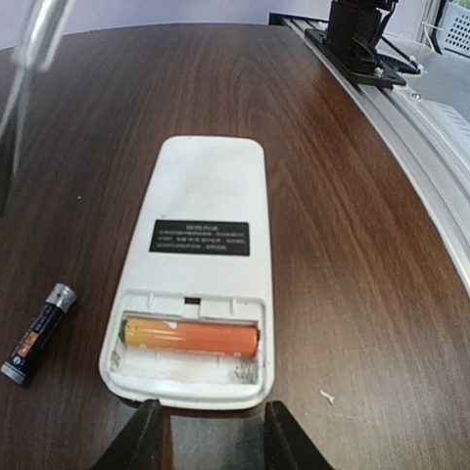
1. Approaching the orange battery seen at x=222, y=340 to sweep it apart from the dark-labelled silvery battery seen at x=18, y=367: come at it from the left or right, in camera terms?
left
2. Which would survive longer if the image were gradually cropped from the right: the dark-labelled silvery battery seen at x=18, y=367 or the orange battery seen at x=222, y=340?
the dark-labelled silvery battery
